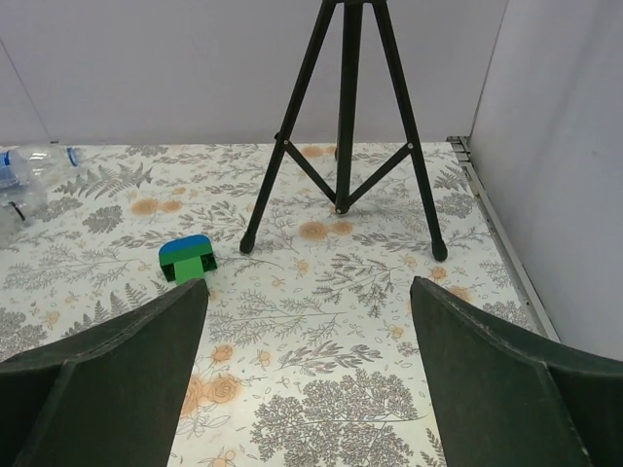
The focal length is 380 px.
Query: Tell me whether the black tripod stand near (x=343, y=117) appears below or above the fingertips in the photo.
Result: above
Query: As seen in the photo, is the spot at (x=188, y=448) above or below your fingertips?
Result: below
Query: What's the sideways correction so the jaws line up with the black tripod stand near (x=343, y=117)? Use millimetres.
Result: 36 right
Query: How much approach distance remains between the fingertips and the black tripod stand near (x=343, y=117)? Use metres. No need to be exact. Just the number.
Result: 0.31
